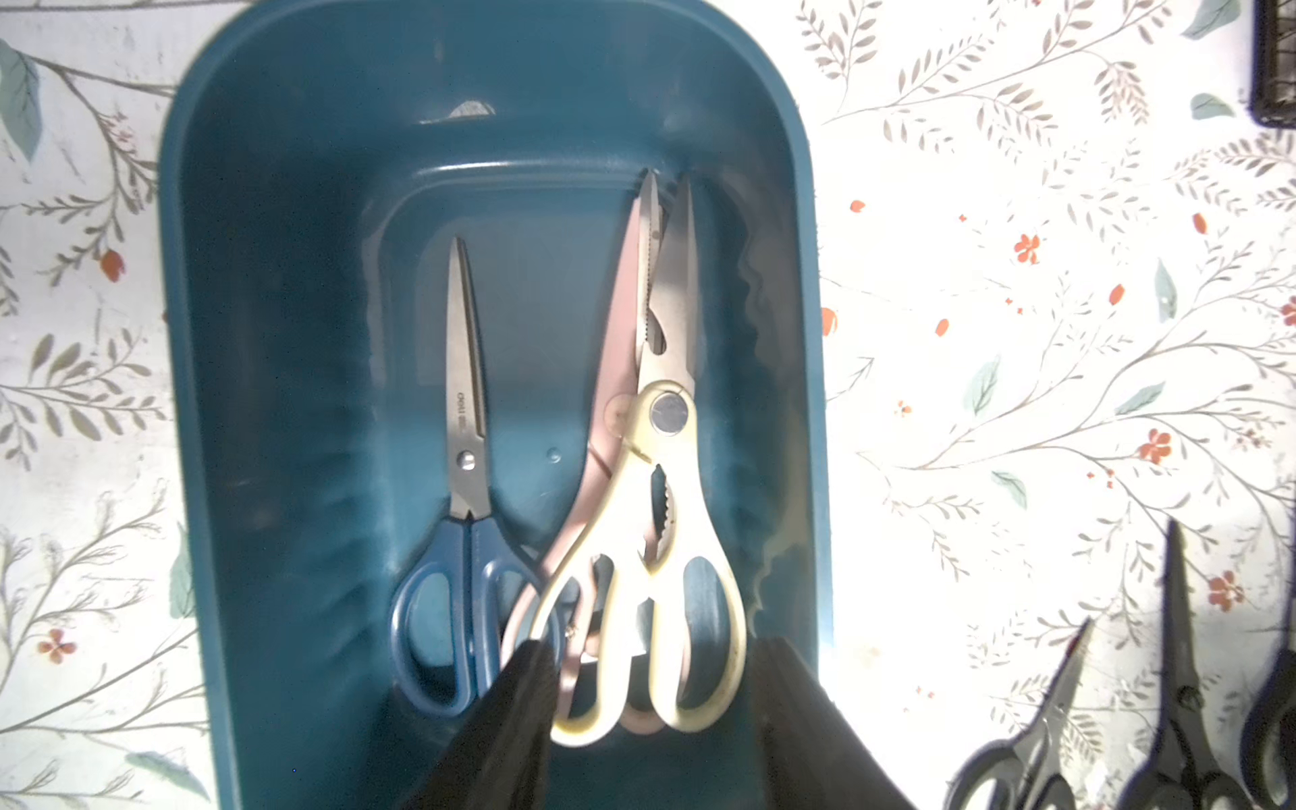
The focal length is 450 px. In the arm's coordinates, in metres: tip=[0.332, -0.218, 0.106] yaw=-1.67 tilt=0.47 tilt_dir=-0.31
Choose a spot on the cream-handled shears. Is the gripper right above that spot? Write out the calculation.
Cream-handled shears: pixel (663, 506)
Spot straight below the gripper: (627, 549)
Error right in the image ≈ 0.015 m
Error up in the image ≈ 0.012 m
Image right, in the arm's axes = (cos(yaw), sin(yaw)) = (cos(-1.67), sin(-1.67)) = (-0.099, -0.995)
Image up, in the arm's axes = (-sin(yaw), cos(yaw)) = (0.995, -0.099)
Move = error right * image right + error up * image up = 0.015 * (-0.099, -0.995) + 0.012 * (0.995, -0.099) = (0.010, -0.016) m
New position = tip + move = (0.332, -0.218) + (0.010, -0.016) = (0.342, -0.234) m
Length of the move = sqrt(0.010^2 + (-0.016)^2) = 0.019 m
Lined up (within 0.02 m)? 0.019 < 0.02, so yes
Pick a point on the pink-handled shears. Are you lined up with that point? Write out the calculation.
Pink-handled shears: pixel (616, 329)
Spot straight below the gripper: (627, 549)
Error right in the image ≈ -0.003 m
Error up in the image ≈ 0.076 m
Image right, in the arm's axes = (cos(yaw), sin(yaw)) = (cos(-1.67), sin(-1.67)) = (-0.099, -0.995)
Image up, in the arm's axes = (-sin(yaw), cos(yaw)) = (0.995, -0.099)
Move = error right * image right + error up * image up = -0.003 * (-0.099, -0.995) + 0.076 * (0.995, -0.099) = (0.076, -0.005) m
New position = tip + move = (0.332, -0.218) + (0.076, -0.005) = (0.408, -0.223) m
Length of the move = sqrt(0.076^2 + (-0.005)^2) = 0.076 m
Lined up (within 0.02 m)? 0.076 >= 0.02, so no
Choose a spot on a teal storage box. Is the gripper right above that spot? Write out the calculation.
Teal storage box: pixel (280, 350)
Spot straight below the gripper: (627, 549)
Error right in the image ≈ -0.105 m
Error up in the image ≈ 0.065 m
Image right, in the arm's axes = (cos(yaw), sin(yaw)) = (cos(-1.67), sin(-1.67)) = (-0.099, -0.995)
Image up, in the arm's axes = (-sin(yaw), cos(yaw)) = (0.995, -0.099)
Move = error right * image right + error up * image up = -0.105 * (-0.099, -0.995) + 0.065 * (0.995, -0.099) = (0.075, 0.098) m
New position = tip + move = (0.332, -0.218) + (0.075, 0.098) = (0.407, -0.120) m
Length of the move = sqrt(0.075^2 + 0.098^2) = 0.123 m
Lined up (within 0.02 m)? 0.123 >= 0.02, so no
